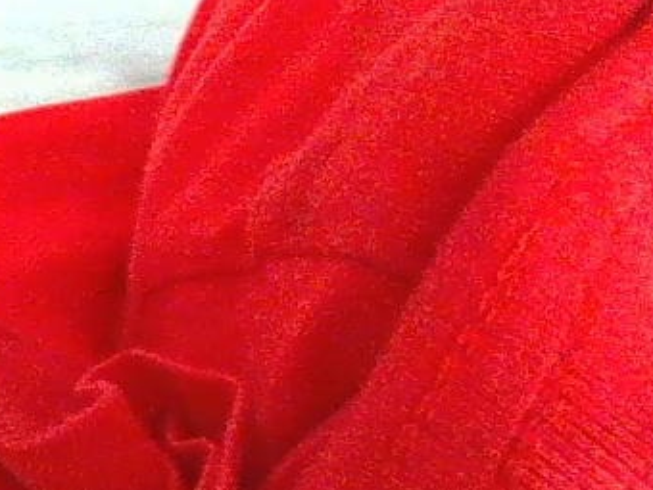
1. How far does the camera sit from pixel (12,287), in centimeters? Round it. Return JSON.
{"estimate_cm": 19}
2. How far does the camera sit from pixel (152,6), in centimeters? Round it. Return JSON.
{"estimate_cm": 24}
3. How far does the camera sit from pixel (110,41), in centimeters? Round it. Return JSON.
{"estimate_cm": 23}
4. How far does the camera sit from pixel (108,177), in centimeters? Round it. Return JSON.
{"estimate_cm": 21}
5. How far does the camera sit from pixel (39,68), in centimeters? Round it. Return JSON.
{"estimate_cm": 22}
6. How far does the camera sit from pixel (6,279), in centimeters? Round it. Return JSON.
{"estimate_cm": 19}
